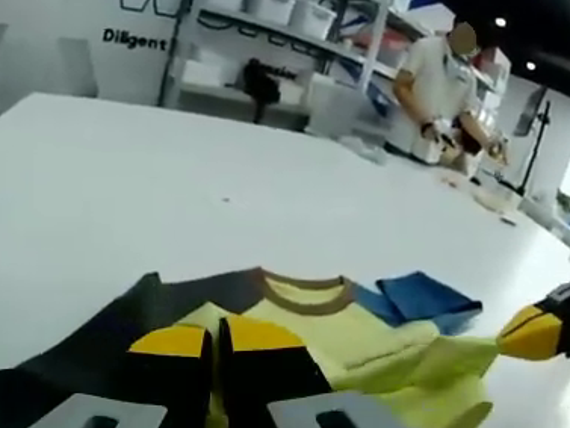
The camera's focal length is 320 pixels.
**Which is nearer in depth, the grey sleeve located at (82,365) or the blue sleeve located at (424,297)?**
The grey sleeve.

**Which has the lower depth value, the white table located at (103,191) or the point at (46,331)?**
The point at (46,331).

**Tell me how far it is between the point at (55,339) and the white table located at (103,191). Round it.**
Approximately 27 cm.

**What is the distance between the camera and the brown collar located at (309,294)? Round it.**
Approximately 38 cm.

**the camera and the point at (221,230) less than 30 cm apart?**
No.

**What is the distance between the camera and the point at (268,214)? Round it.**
Approximately 54 cm.

